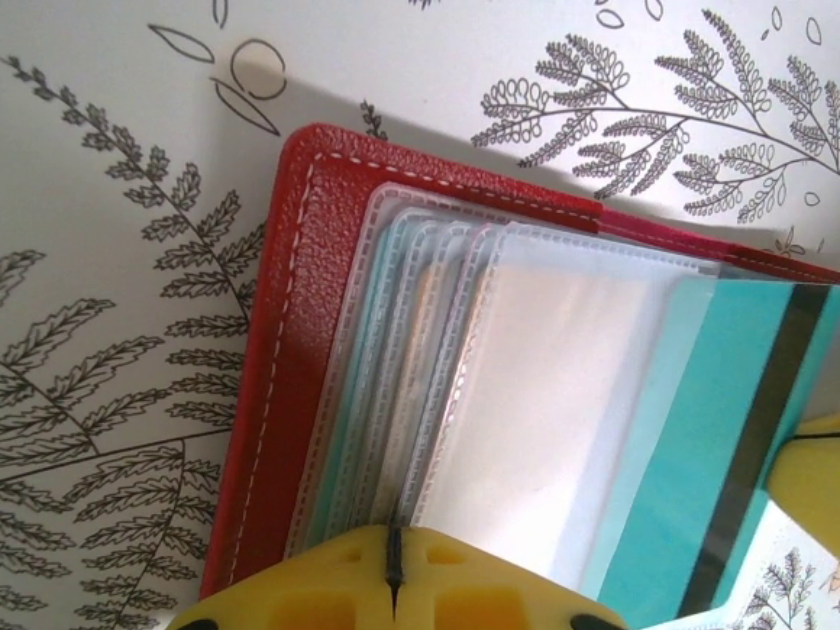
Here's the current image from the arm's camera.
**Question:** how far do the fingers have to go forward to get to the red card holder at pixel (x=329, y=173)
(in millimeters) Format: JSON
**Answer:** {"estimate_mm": 11}

